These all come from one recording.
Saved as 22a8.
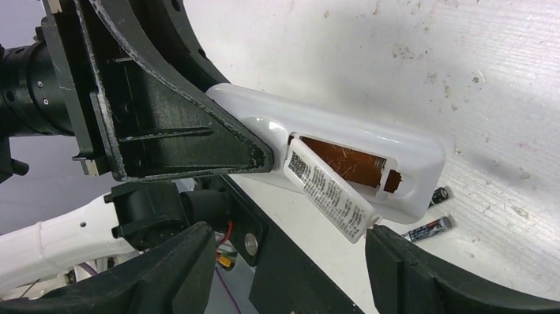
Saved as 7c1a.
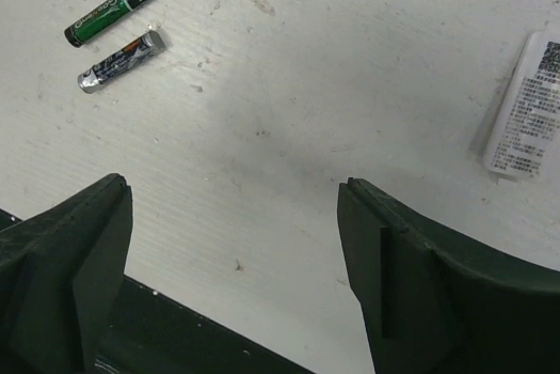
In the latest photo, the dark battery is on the left.
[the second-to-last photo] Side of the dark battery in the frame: right.
